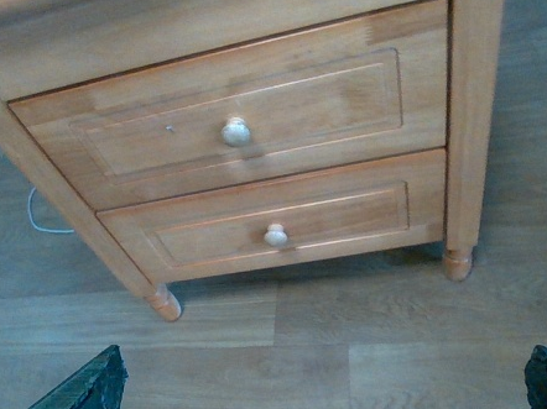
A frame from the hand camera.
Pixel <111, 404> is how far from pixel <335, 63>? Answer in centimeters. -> 35.7 centimeters
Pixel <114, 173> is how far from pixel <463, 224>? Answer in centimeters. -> 38.2 centimeters
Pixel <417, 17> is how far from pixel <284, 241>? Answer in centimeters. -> 27.0 centimeters
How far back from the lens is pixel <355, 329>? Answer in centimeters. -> 64.2 centimeters
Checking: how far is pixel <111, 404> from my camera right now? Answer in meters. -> 0.089 meters
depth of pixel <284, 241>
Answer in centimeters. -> 55.3 centimeters
